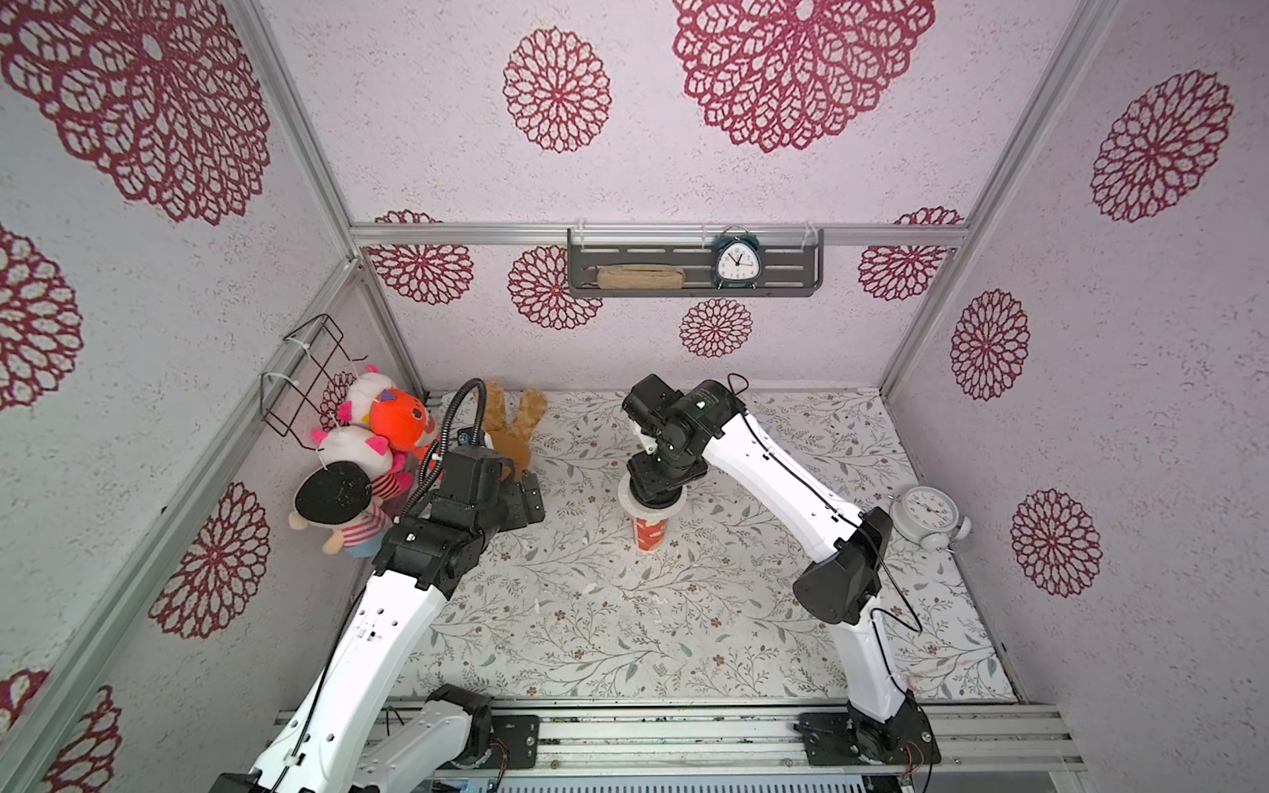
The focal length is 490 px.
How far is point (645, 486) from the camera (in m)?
0.71
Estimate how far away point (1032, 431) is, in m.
0.83
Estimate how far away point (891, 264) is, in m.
1.02
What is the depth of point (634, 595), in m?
0.91
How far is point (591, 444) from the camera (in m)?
1.14
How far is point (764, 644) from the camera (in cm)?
85.2
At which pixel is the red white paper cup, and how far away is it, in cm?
(650, 536), 89.9 cm
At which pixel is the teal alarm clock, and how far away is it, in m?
(737, 261), 0.915 m
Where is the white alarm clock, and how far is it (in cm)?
(932, 519), 96.4 cm
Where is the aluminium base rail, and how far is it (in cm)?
(971, 737), 77.2 cm
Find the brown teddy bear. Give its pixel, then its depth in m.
(512, 431), 1.054 m
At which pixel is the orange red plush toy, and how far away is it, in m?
(389, 413), 0.884 m
